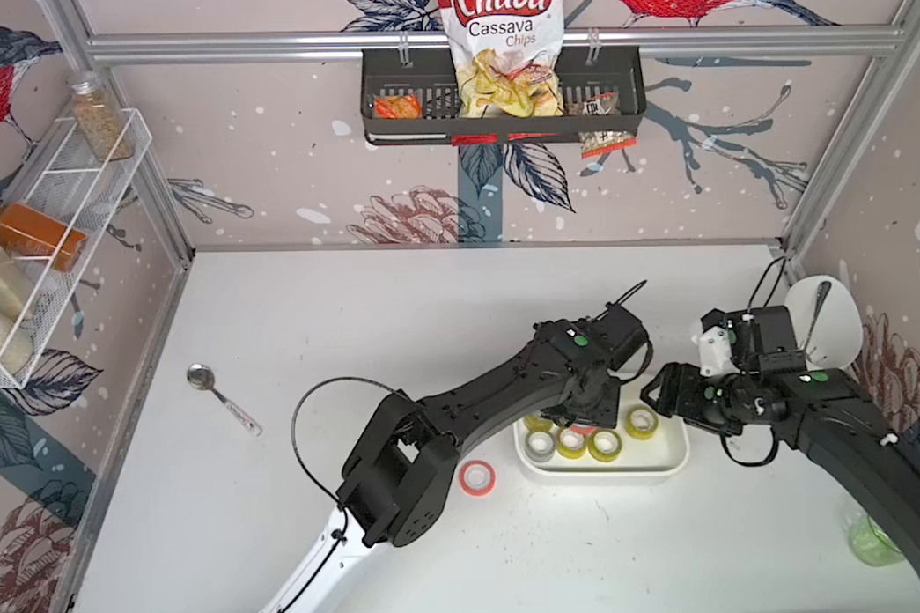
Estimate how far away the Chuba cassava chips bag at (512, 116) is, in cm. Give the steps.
Endpoints: (460, 119), (563, 112)
Actual size ≈ 14.5 cm
Apparent size = sqrt((563 - 460)^2 + (119 - 112)^2) = 103 px
Focal length ≈ 640 px
Distance = focal length * actual size / apparent size = 640 * 14.5 / 103 = 90.1 cm
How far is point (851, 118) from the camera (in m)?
1.04
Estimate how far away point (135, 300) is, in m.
1.16
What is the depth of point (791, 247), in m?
1.24
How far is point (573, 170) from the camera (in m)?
1.17
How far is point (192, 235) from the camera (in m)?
1.25
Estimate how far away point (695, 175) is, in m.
1.19
